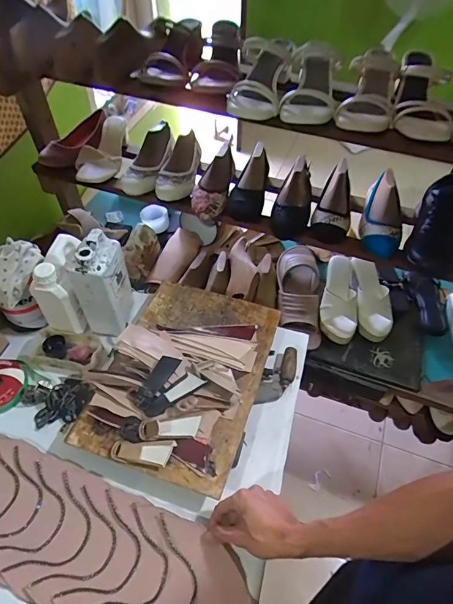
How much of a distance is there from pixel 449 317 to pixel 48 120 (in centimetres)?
112.4

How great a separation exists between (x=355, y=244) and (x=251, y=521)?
55.3cm

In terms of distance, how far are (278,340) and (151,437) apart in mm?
339

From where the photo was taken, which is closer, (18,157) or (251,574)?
(251,574)

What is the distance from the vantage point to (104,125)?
3.353 ft

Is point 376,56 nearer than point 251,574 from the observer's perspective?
No

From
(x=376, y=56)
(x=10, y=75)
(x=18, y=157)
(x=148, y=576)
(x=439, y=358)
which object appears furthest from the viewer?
(x=18, y=157)

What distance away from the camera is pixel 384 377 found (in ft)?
3.008

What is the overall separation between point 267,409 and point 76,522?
34.8 centimetres

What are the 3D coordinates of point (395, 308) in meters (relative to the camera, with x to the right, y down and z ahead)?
(0.429, 0.016, 1.013)

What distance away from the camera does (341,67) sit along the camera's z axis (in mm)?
686

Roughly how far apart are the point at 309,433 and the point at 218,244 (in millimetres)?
808

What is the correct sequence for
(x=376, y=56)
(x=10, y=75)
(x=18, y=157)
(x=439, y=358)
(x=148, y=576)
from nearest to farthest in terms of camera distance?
(x=148, y=576) → (x=376, y=56) → (x=10, y=75) → (x=439, y=358) → (x=18, y=157)

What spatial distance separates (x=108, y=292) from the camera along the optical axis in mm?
701

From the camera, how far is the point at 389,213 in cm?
86.5

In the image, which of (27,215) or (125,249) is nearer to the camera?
(125,249)

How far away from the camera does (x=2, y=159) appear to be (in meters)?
1.210

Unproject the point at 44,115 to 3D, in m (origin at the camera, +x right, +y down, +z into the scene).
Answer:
(-0.441, -0.453, 0.967)

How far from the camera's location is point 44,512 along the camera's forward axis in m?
0.597

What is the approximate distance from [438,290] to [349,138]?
0.576 meters

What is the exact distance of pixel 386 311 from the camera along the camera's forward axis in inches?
37.24

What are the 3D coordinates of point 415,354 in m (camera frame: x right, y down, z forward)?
(0.453, 0.127, 0.955)

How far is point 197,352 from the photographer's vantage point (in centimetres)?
70.5
